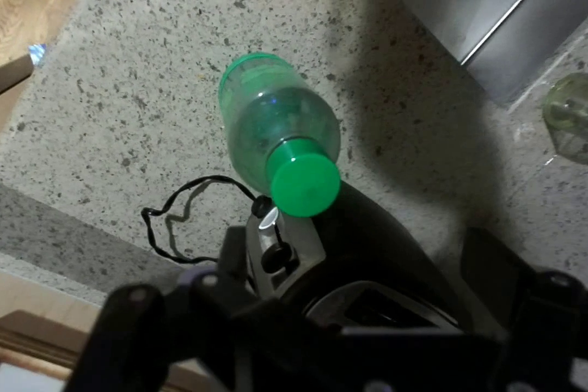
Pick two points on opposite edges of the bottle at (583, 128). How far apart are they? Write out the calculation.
Actual size ≈ 12.8 cm
Edge pixels: (583, 73), (583, 163)
Apparent size = 163 - 73 = 90 px
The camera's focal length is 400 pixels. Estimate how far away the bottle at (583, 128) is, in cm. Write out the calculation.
Distance = focal length * actual size / apparent size = 400 * 12.8 / 90 = 56.9 cm
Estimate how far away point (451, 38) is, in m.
0.47
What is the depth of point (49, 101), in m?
0.42
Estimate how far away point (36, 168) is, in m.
0.46
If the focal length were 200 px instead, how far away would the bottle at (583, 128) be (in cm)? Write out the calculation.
Distance = focal length * actual size / apparent size = 200 * 12.8 / 90 = 28.4 cm
